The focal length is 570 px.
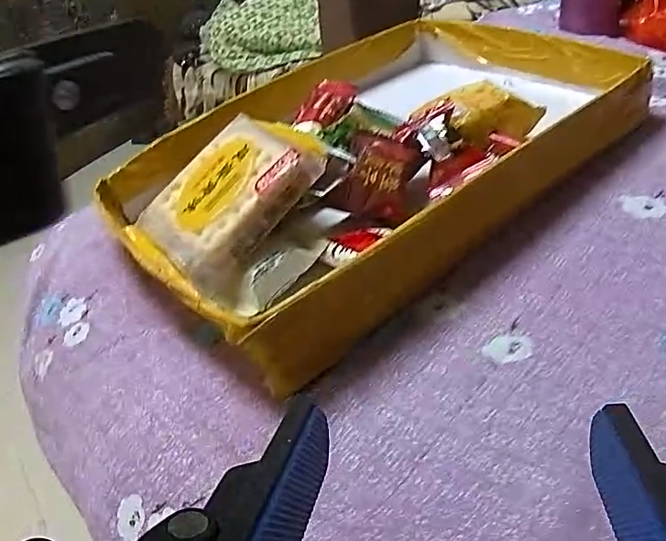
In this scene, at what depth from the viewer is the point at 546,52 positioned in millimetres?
373

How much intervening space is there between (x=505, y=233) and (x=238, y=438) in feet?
0.519

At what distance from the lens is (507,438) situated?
178 millimetres

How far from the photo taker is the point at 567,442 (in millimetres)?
169

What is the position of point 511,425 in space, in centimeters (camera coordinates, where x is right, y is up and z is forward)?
(6.0, -5.4, 18.2)

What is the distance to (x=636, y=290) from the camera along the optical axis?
0.213 meters

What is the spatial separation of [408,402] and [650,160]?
210mm

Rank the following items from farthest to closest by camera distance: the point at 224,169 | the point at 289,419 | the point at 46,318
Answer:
1. the point at 46,318
2. the point at 224,169
3. the point at 289,419

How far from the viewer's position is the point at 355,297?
0.217 metres

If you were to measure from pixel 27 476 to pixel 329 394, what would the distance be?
1338mm

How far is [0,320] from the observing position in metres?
1.851

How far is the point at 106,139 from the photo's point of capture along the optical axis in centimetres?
297.2

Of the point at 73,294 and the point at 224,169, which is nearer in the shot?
the point at 224,169

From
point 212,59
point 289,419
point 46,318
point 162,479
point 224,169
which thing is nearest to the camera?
point 289,419

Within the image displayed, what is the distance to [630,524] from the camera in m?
0.079

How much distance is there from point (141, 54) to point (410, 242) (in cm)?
14.2

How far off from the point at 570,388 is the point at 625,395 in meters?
0.020

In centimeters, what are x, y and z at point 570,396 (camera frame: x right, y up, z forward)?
(8.3, -4.6, 18.3)

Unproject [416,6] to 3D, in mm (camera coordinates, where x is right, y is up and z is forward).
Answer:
(207, 738, 1442)

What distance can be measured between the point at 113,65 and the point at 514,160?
0.194 m

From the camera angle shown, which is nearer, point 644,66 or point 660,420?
point 660,420

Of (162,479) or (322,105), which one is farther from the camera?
(322,105)

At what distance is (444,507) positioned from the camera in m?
0.163
